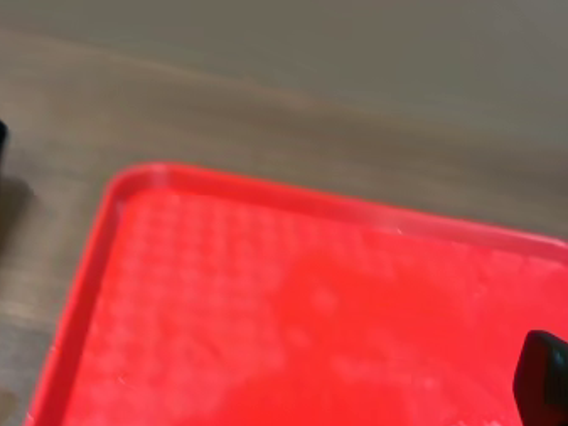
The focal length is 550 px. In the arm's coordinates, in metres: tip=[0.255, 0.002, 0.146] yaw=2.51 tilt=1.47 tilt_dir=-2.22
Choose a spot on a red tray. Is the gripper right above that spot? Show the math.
Red tray: at (299, 320)
Spot straight below the gripper: below the picture
Gap right in the picture ≈ 0.071 m
Gap up in the picture ≈ 0.165 m
Picture right, in the arm's axes = (cos(yaw), sin(yaw)) = (cos(2.51), sin(2.51)) = (-0.807, 0.590)
Picture up, in the arm's axes = (-sin(yaw), cos(yaw)) = (-0.590, -0.807)
Move = gap right × picture right + gap up × picture up = 0.071 × (-0.807, 0.590) + 0.165 × (-0.590, -0.807) = (-0.155, -0.091) m
Goal = tip + move = (0.255, 0.002) + (-0.155, -0.091) = (0.100, -0.089) m
Distance to move = √((-0.155)² + (-0.091)²) = 0.180 m
Lined up (within 0.02 m)? 0.180 ≥ 0.02, so no
